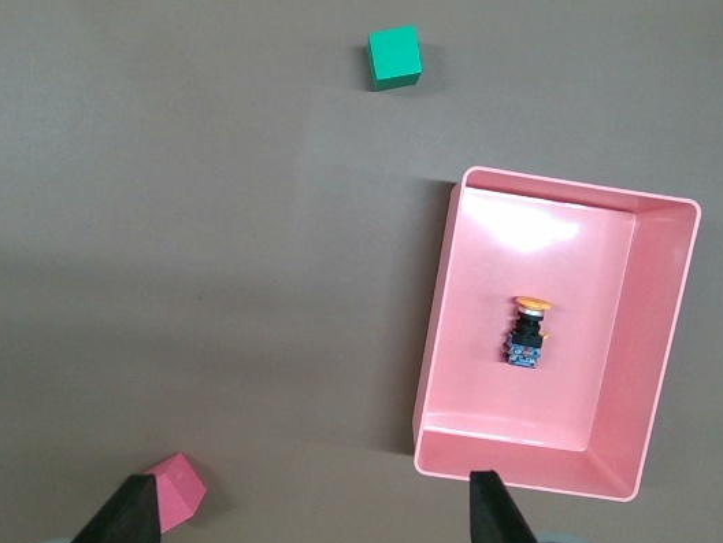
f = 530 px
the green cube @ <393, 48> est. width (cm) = 5
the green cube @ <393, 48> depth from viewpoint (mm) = 553
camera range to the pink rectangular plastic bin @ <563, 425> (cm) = 65
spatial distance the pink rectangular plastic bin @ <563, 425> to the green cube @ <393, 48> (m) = 0.48
